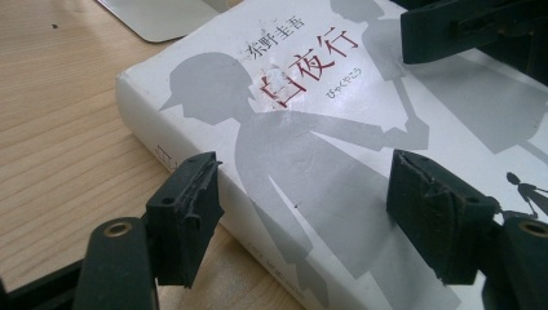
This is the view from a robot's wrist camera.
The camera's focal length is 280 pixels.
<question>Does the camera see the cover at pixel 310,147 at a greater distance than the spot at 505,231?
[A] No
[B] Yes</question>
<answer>B</answer>
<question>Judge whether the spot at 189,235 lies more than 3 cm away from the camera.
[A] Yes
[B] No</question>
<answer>A</answer>
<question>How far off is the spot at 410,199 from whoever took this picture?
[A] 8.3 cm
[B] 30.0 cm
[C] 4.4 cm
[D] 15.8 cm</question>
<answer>A</answer>
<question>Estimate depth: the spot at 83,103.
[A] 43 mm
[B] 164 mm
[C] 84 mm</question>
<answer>B</answer>
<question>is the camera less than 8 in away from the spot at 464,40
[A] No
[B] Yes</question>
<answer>B</answer>
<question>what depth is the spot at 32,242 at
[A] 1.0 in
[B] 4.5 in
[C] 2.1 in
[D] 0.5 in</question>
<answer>B</answer>
